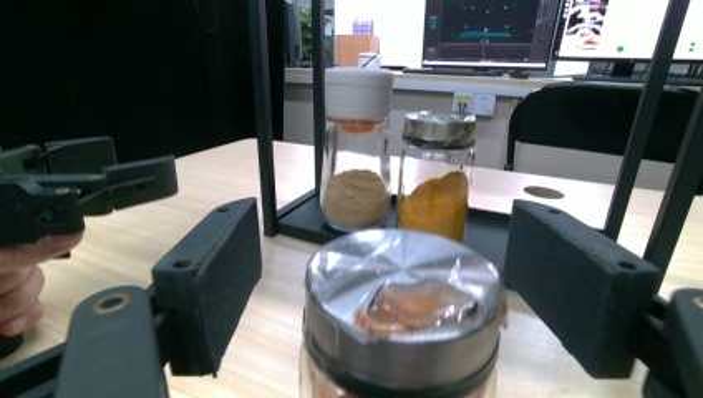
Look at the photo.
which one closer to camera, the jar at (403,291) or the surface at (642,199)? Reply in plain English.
Weighing the jar at (403,291) against the surface at (642,199) for camera distance, the nearer is the jar at (403,291).
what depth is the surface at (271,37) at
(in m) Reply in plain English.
The estimated depth of the surface at (271,37) from the camera is 1.49 meters.
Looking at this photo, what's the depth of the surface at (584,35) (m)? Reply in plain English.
The distance from the camera to the surface at (584,35) is 1.55 meters.
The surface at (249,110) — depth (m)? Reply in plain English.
The distance between the lens and the surface at (249,110) is 1.59 meters.
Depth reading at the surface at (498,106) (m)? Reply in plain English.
The estimated depth of the surface at (498,106) from the camera is 1.53 meters.
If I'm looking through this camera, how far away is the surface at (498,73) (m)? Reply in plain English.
The camera depth at the surface at (498,73) is 1.70 meters.
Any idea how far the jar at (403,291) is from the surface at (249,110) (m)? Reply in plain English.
The distance from the jar at (403,291) to the surface at (249,110) is 1.62 meters.
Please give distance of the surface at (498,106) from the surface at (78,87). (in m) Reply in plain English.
As the crow flies, the surface at (498,106) to the surface at (78,87) is 1.53 meters.
